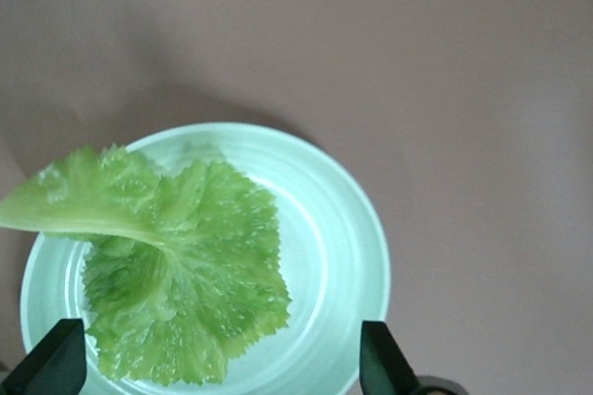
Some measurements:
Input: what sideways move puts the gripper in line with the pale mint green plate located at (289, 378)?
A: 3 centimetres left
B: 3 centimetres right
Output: B
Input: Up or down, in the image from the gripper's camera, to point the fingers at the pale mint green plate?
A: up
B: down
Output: B
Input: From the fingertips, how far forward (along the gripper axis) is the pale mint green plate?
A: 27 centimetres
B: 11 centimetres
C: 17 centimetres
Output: B
